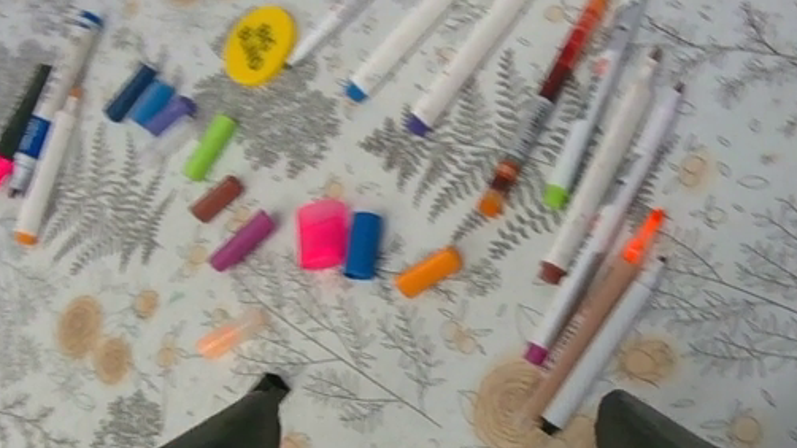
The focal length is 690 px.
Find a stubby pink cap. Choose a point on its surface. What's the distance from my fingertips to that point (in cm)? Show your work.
Where the fingertips would meet: pixel (436, 407), depth ≈ 14.9 cm
Stubby pink cap: pixel (257, 227), depth ≈ 36.4 cm
Ahead = object depth - fingertip depth = 36.4 - 14.9 = 21.5 cm
Right of the fingertips ≈ -9.6 cm
Down from the fingertips ≈ -6.8 cm
Total distance = √(ahead² + right² + down²) = √(21.5² + (-9.6)² + (-6.8)²) = 24.5 cm
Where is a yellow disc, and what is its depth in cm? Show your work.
Position in the image: (262, 35)
Edges: (230, 76), (289, 16)
Size in the image = √((289 - 230)² + (76 - 16)²) = 84 px
True size ≈ 4.9 cm
Depth = focal length · true size / size in the image = 690 · 4.9 / 84 = 40.3 cm
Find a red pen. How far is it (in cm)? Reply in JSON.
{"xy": [539, 108], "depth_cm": 31.0}
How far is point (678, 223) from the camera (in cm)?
28.1
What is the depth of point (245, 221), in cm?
38.3
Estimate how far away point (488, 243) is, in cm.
31.5
